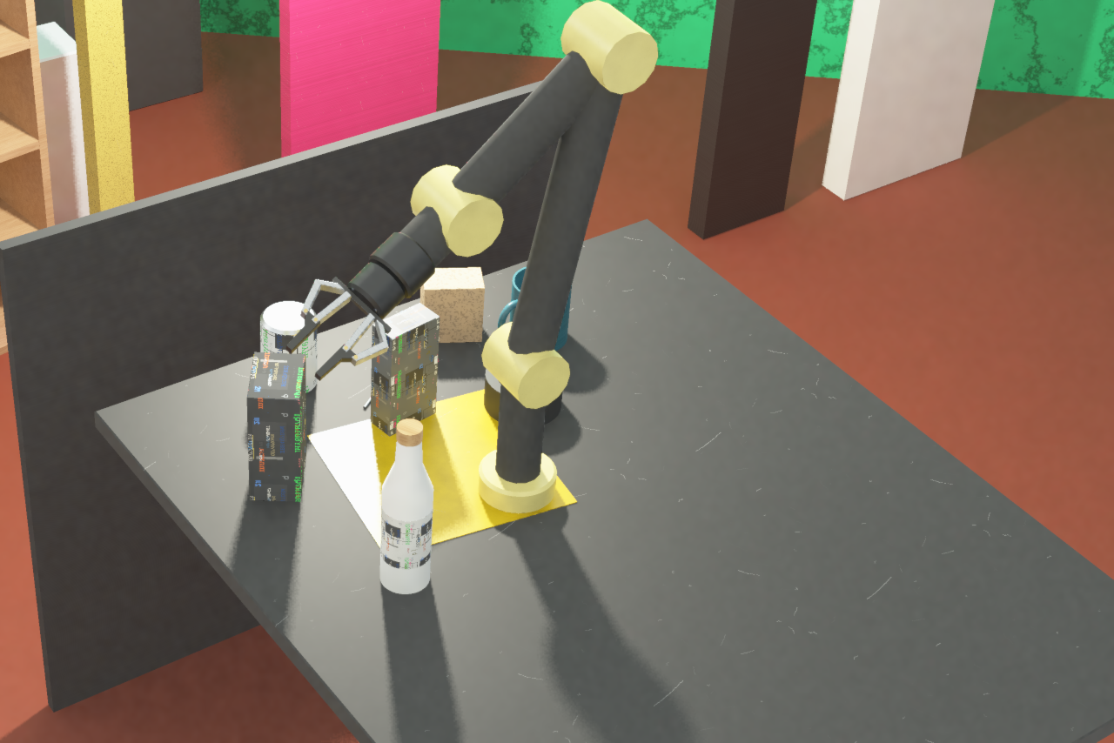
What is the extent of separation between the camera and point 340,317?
322.0 cm

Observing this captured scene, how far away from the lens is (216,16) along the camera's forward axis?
5.094 metres

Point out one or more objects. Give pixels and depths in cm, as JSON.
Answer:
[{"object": "box", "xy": [277, 426], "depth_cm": 251.3}]

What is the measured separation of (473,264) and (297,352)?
0.681 meters

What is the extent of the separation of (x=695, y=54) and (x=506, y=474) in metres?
2.728

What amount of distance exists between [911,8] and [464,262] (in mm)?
1586

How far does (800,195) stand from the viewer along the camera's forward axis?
4703mm

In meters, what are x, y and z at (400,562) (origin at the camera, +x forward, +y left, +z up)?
(2.437, 0.183, -0.224)

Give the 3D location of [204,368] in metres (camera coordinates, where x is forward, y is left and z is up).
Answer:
(3.106, 0.527, 0.005)

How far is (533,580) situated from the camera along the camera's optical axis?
8.207 ft

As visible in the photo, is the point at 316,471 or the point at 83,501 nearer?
the point at 316,471

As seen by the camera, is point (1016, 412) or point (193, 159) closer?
point (1016, 412)

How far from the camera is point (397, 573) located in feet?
8.035

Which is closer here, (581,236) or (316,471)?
(581,236)

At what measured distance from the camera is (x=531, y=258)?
242.6 centimetres

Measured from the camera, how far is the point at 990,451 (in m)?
4.005

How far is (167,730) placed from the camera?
3.292 meters

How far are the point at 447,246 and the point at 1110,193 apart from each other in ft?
9.306
